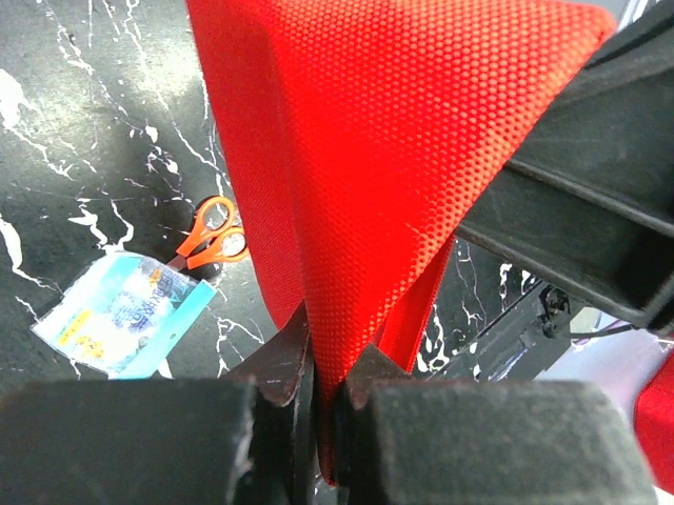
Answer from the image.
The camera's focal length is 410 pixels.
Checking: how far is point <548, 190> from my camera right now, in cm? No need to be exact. 11
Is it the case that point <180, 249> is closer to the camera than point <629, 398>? Yes
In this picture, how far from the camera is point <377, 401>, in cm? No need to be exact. 3
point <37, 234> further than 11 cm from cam Yes
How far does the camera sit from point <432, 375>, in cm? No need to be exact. 42
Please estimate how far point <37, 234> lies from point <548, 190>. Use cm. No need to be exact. 24
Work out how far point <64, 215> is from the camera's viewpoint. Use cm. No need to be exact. 22
